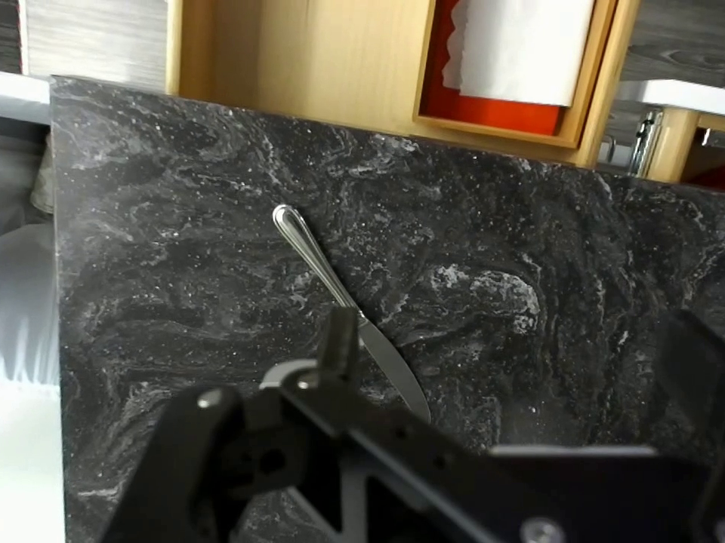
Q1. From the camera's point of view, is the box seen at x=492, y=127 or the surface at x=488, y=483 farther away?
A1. the box seen at x=492, y=127

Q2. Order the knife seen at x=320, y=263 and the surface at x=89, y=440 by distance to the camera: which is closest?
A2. the knife seen at x=320, y=263

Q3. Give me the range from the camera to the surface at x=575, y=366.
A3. around 45.7 cm

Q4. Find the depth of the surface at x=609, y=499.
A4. around 8.3 cm

